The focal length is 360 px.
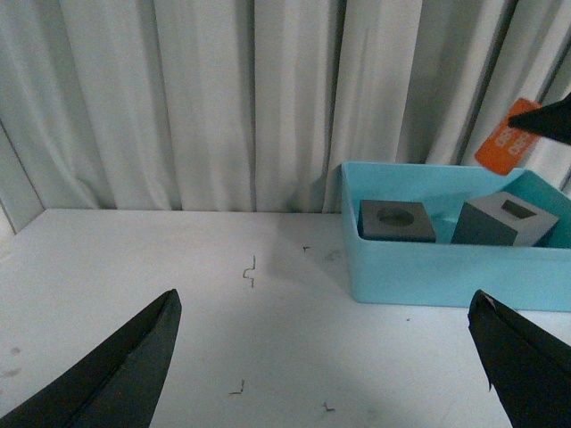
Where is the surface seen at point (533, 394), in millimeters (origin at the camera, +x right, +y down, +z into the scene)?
(55, 39, 78)

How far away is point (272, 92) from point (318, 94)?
0.224ft

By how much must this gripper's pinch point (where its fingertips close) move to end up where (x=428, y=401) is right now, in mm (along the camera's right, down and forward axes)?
(133, 160, 249)

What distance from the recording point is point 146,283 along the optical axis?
49.0 centimetres

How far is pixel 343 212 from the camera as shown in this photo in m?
0.59

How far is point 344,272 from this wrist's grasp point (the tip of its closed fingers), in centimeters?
42.6

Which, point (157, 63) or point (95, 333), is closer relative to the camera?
point (95, 333)

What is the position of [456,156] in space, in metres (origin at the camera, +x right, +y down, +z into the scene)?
(0.293, -0.107, 0.608)

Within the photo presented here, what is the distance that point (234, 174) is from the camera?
60.5 cm

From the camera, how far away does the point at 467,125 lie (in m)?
0.58

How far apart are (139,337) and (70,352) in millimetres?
397

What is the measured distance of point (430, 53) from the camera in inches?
20.44

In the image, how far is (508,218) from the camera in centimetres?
48.9

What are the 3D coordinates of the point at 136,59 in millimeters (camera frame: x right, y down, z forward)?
(-212, -227, 503)

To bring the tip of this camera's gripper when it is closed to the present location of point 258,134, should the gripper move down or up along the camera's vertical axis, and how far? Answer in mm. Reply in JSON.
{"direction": "up", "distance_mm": 155}

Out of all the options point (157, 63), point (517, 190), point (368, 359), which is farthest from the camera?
point (517, 190)

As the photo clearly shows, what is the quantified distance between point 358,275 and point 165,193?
0.38 meters

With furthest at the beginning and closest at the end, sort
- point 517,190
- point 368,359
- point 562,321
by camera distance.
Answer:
1. point 517,190
2. point 562,321
3. point 368,359

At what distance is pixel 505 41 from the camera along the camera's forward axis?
50.9cm

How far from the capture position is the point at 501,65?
0.52 m

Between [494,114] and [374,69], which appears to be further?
[494,114]

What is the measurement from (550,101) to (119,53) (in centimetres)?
64.1

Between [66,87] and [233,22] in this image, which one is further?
[66,87]

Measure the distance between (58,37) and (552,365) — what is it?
0.64m

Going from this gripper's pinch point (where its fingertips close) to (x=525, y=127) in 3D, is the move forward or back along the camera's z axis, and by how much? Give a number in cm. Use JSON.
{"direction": "forward", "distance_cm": 18.6}

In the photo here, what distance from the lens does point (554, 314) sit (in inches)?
17.74

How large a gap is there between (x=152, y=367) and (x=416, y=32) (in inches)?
21.21
